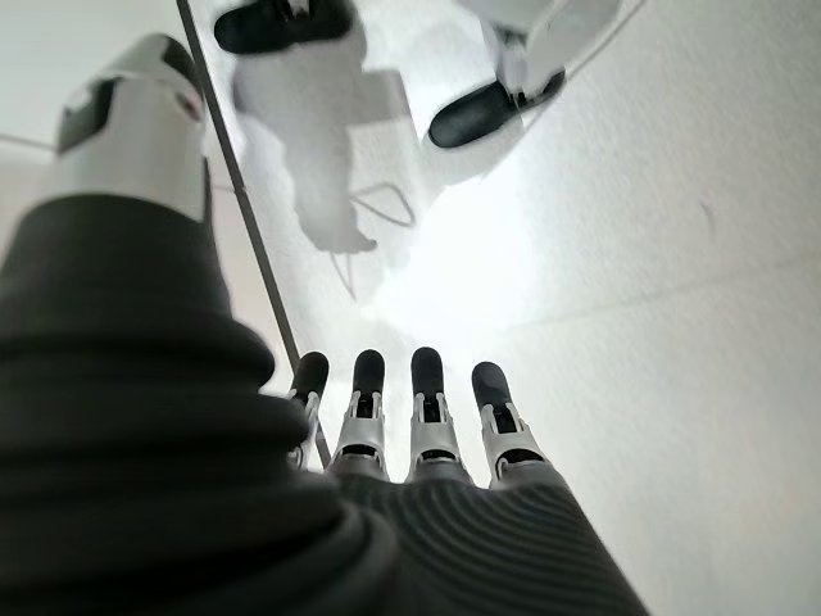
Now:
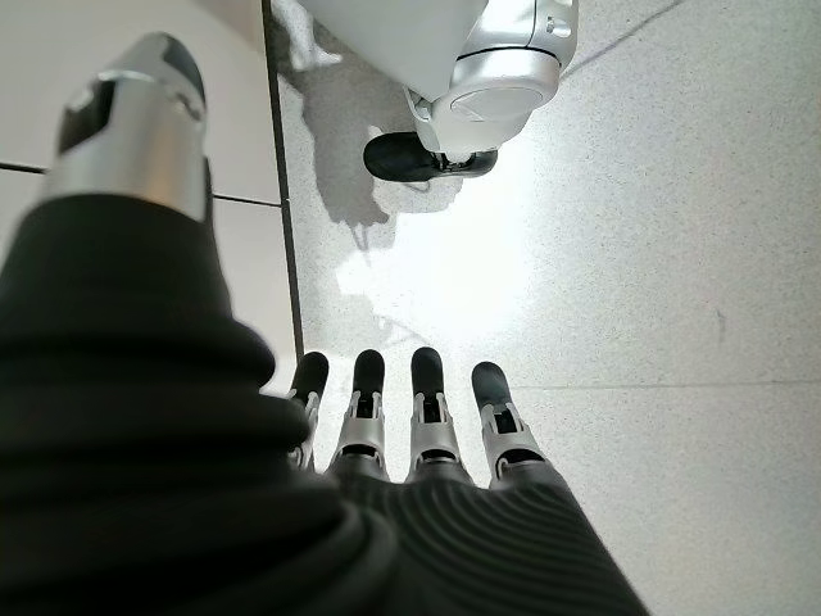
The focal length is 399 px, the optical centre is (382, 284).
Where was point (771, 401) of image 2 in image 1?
[778, 284]
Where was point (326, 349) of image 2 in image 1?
[317, 335]
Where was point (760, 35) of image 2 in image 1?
out of view
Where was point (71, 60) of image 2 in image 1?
out of view
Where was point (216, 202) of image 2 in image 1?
hidden
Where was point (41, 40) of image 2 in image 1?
out of view
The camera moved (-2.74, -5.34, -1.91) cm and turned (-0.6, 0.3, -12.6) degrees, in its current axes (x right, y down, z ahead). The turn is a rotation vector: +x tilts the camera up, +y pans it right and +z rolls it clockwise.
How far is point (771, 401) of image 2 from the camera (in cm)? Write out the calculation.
Same point in image 1: (778, 284)
Lens distortion: too large to triangulate
Depth by eye: about 57.5 cm
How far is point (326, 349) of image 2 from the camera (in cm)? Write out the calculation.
Same point in image 1: (317, 335)
Lens distortion: small
With the camera's turn undone = (317, 335) rotated by (0.6, -0.3, 12.6) degrees = (306, 315)
Shift in y = 315 - 349 = -34 px
Pixels from centre = 315 - 284 = 31 px
Depth = (focal length * move down - pixels from centre * move ahead) / shift = (399 * (-5.34) - 31 * (-1.91)) / (-34) = (-2130.66 - (-59.21)) / (-34) = -2071.45 / (-34) = 60.9 cm
